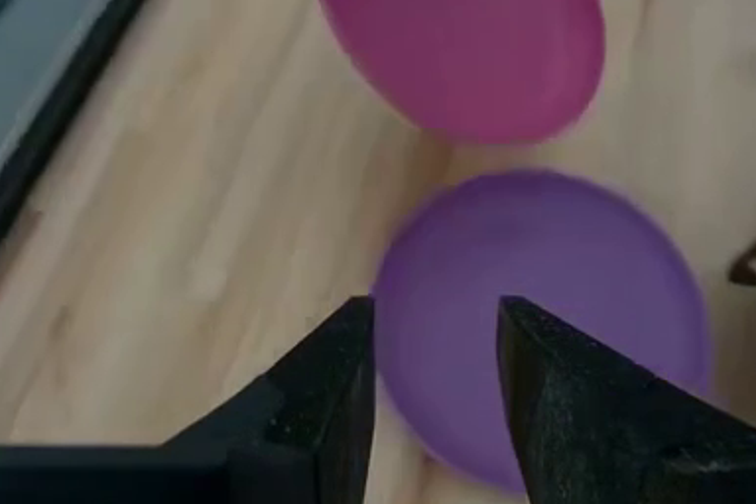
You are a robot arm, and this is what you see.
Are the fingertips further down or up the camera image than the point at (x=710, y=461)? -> Up.
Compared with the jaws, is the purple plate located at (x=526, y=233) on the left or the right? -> Right.
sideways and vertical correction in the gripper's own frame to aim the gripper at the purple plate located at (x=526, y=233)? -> Right 7.8cm / down 9.2cm.
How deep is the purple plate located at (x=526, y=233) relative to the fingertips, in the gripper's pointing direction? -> 28.9cm.
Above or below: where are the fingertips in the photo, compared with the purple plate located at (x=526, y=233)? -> Below.
